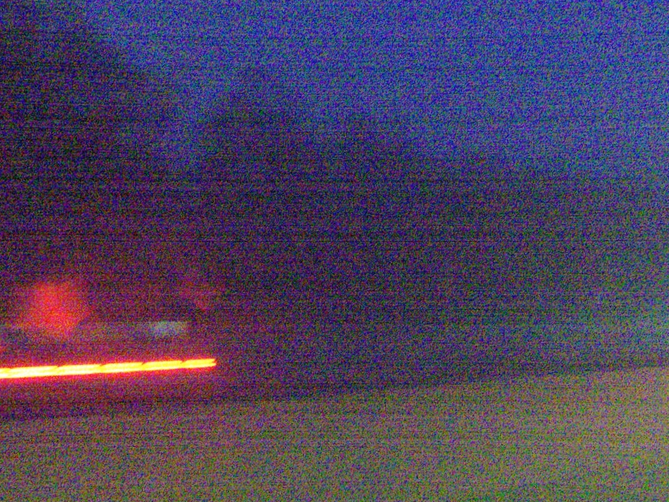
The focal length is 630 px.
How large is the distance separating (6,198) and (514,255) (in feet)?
111

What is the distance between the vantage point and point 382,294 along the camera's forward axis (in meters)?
40.4

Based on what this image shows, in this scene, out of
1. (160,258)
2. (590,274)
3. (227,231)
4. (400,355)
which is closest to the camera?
(400,355)

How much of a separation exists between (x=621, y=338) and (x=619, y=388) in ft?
8.51

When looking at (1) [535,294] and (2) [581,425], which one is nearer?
(2) [581,425]

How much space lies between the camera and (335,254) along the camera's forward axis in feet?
129

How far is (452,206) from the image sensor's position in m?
62.7

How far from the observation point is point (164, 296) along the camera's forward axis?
1333 inches

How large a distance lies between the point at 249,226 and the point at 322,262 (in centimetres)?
489

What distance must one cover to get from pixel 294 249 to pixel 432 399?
36279 mm

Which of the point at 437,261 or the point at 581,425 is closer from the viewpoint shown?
the point at 581,425

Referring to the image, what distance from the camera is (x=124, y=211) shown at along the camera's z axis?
116 feet

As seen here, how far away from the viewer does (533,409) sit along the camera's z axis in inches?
148

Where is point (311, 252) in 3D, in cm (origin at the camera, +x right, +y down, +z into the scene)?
(-144, 9, 3966)

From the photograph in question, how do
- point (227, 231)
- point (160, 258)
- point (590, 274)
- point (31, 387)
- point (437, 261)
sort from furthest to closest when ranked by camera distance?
point (590, 274)
point (437, 261)
point (227, 231)
point (160, 258)
point (31, 387)

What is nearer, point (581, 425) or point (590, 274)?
point (581, 425)

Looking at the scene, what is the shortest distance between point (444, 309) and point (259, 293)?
12.6 metres

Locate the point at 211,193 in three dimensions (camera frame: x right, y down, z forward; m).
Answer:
(-11.72, -5.29, 61.40)

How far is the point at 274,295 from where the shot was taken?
36697 mm

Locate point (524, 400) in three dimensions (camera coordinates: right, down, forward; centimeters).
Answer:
(114, 86, 373)

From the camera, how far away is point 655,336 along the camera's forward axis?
22.8 feet

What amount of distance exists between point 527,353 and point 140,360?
394 centimetres

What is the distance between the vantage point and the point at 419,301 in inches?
1644
